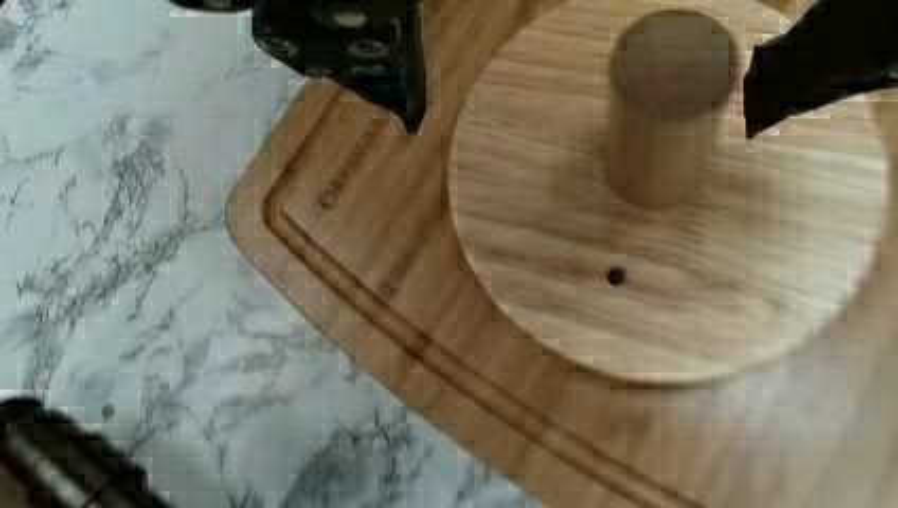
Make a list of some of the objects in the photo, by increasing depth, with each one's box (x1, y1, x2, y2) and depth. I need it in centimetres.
1. black cylindrical object: [0, 398, 167, 508]; 18.5 cm
2. round wooden lid: [449, 0, 890, 383]; 20.9 cm
3. wooden cutting board: [227, 0, 898, 508]; 26.7 cm

